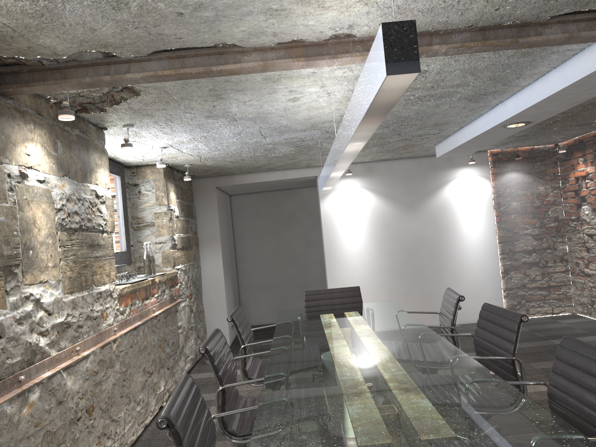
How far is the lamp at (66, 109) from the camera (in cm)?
254.9
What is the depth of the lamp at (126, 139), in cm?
345.7
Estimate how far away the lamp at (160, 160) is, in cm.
432.8
